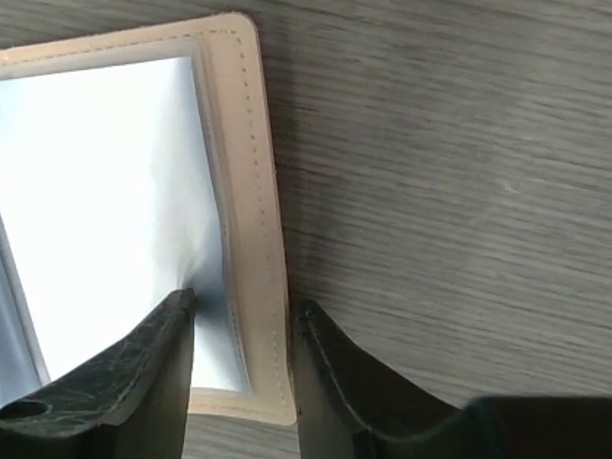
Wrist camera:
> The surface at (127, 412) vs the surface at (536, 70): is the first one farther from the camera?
no
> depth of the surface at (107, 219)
14 cm
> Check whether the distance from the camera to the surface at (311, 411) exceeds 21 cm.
no
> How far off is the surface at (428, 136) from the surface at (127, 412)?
10 cm
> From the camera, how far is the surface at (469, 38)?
13 cm
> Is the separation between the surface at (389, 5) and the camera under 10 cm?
no
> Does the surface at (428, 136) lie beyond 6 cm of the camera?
yes
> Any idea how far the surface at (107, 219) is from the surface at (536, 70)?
11 cm
